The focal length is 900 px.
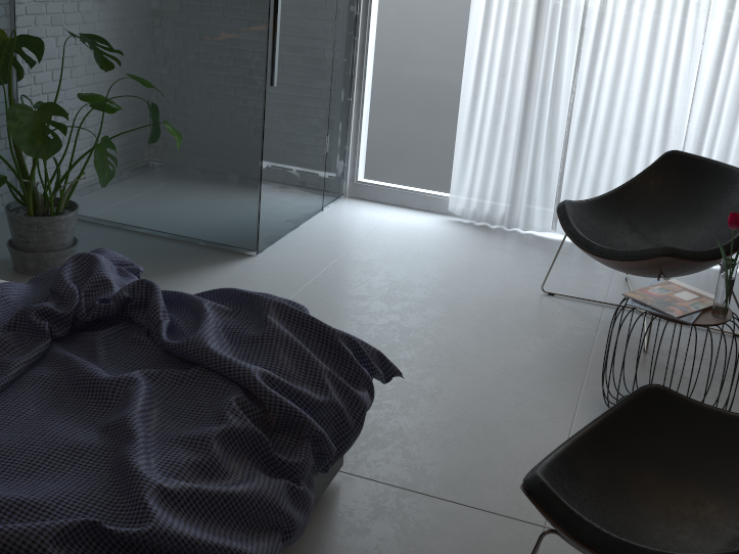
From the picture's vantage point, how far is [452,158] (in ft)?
17.2

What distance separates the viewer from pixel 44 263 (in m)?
3.95

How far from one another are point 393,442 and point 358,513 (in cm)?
40

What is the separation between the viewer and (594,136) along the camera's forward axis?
15.8ft

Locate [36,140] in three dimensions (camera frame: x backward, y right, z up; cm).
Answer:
(-339, -125, 51)

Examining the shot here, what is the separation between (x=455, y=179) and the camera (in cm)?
515

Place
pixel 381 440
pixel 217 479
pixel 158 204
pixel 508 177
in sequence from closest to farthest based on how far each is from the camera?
pixel 217 479 < pixel 381 440 < pixel 158 204 < pixel 508 177

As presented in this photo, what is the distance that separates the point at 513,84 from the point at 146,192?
2.03 meters

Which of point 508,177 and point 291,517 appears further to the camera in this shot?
point 508,177

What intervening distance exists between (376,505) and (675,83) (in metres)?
2.95

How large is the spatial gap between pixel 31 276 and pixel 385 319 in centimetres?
156

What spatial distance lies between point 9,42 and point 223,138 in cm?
102

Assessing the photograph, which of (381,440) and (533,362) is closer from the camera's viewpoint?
(381,440)

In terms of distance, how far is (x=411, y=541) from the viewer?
8.23 ft

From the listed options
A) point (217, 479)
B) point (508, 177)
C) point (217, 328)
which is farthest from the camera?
point (508, 177)

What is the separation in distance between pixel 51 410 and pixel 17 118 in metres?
1.73

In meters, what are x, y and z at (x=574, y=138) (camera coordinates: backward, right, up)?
(-4.85, 1.12, 0.75)

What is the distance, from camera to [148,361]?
2.20 metres

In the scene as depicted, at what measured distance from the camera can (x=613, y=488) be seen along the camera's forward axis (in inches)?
89.4

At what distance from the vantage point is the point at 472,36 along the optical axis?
4848 mm

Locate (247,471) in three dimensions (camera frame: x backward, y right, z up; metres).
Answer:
(-1.88, -0.25, -0.40)

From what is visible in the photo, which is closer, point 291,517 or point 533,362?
point 291,517

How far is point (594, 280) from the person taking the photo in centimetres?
448
